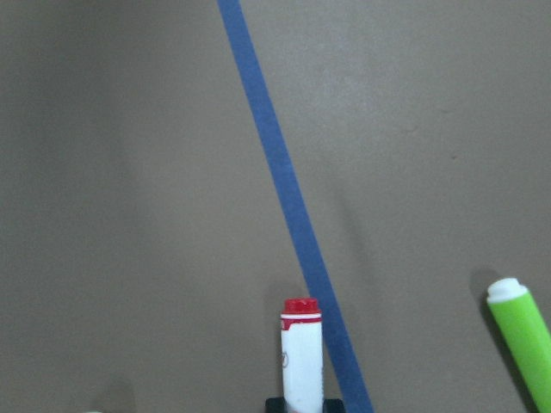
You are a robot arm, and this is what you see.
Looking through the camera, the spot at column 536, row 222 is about 17.7 centimeters away.
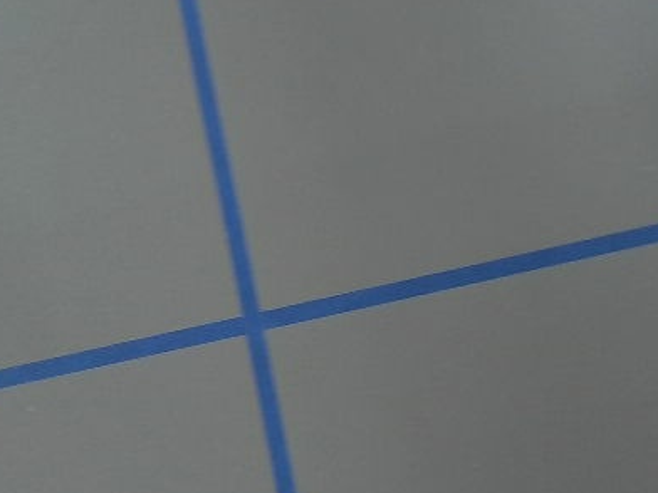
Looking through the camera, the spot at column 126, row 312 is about 42.0 centimeters away.
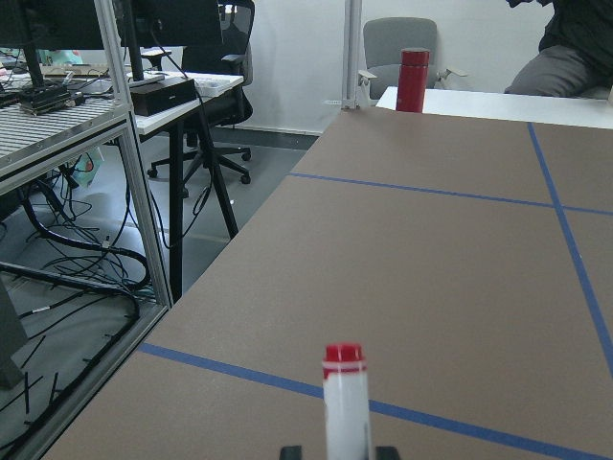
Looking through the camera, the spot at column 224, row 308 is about 44.9 centimeters away.
